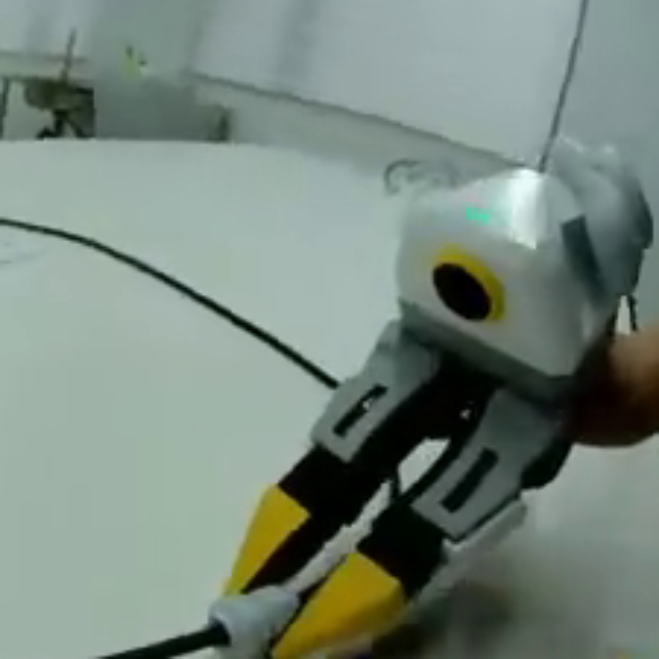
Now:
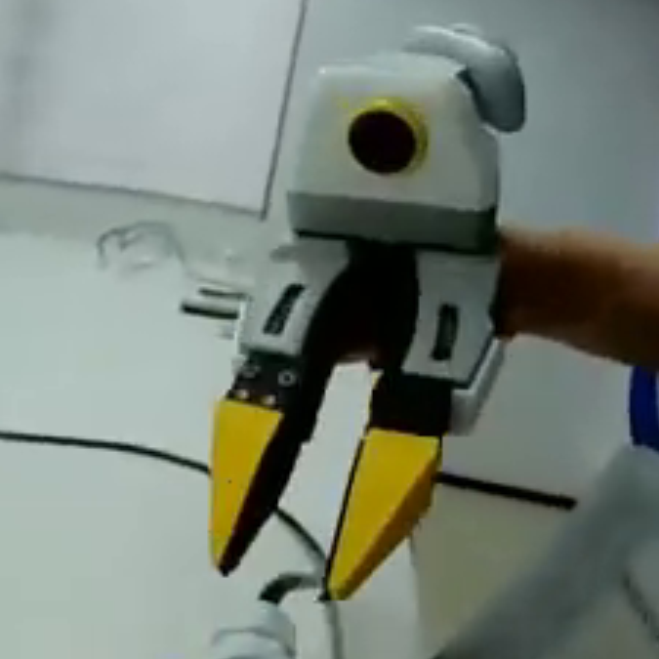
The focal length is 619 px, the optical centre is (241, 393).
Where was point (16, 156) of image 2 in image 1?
[297, 79]
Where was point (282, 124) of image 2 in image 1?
[564, 86]
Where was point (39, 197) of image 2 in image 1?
[318, 121]
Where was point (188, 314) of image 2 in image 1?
hidden
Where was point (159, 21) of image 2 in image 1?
out of view
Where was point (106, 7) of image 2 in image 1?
out of view
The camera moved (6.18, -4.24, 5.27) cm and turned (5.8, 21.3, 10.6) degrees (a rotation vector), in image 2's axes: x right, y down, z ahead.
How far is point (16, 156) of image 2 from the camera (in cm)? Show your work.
Same point in image 1: (297, 79)
Lens distortion: too large to triangulate
Depth ≈ 246.8 cm
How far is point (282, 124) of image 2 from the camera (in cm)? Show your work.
Same point in image 1: (564, 86)
Lens distortion: too large to triangulate
Depth ≈ 229.8 cm
